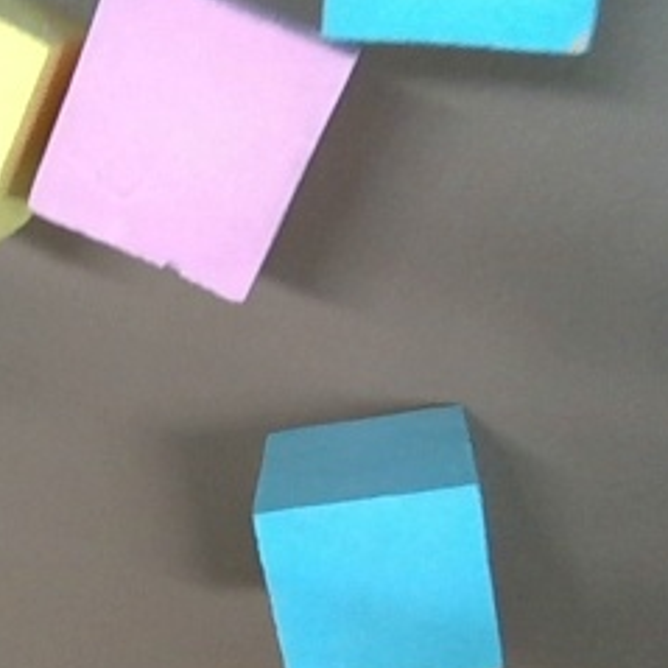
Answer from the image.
To tow the light blue block at pixel 381,549 farther from the pink block at pixel 191,124, which way should the robot drag it, right or left? Answer: Right.
If a line-scan sensor read this frame column by column starting from the right edge, which would it capture first, the pink block at pixel 191,124 or the light blue block at pixel 381,549? Answer: The light blue block.
Reading the photo as a north-up map, which of the light blue block at pixel 381,549 or the pink block at pixel 191,124 would you reach first when walking in from its northern edge? Answer: The pink block.
Reading the image line by line, starting at the top like a page of text, which of the pink block at pixel 191,124 or the light blue block at pixel 381,549 comes earlier? Answer: The pink block.
